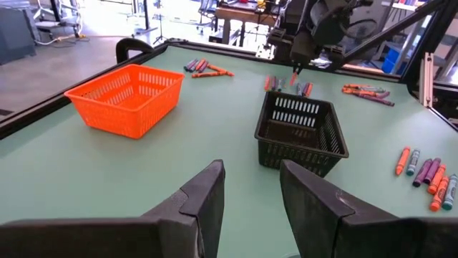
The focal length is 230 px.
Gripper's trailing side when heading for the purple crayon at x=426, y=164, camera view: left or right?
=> Left.
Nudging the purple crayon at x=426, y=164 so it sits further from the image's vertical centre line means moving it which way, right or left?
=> Right.
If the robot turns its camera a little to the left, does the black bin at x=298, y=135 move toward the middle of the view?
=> No.
